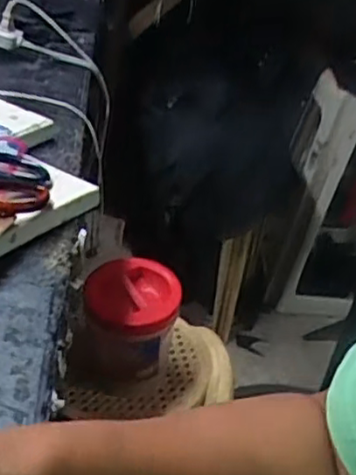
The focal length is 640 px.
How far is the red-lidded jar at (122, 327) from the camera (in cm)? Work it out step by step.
Edge pixels: (128, 257), (128, 381)
Physical size ~ 16.2 cm
Size in pixels = 381 - 257 = 124 px
Depth = focal length * physical size / size in pixels = 640 * 16.2 / 124 = 83.6 cm
